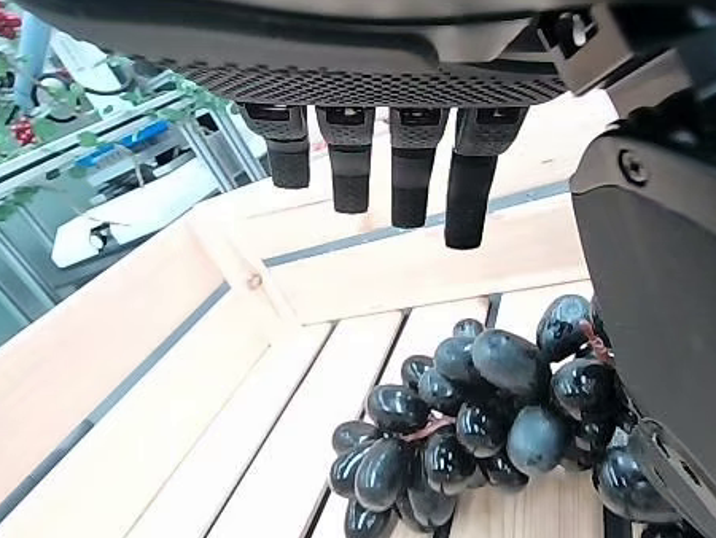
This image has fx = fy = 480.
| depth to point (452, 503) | 8 inches |
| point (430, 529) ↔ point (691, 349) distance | 7 inches |
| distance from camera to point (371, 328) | 14 inches |
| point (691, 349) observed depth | 3 inches |
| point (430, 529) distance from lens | 8 inches |
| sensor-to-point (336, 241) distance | 15 inches |
